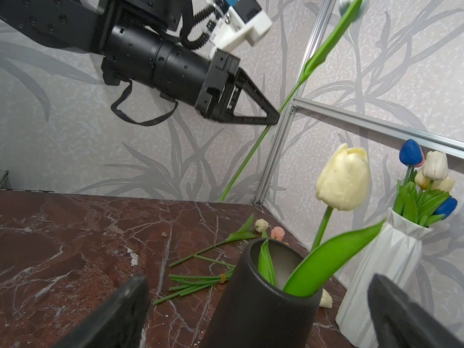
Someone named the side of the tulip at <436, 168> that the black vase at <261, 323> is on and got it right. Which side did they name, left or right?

left

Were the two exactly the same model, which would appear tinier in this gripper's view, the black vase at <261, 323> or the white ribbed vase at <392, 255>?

the white ribbed vase

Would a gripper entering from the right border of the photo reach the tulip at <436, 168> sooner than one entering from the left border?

yes

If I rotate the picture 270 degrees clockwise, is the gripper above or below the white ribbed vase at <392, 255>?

below

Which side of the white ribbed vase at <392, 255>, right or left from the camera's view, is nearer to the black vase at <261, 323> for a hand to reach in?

left

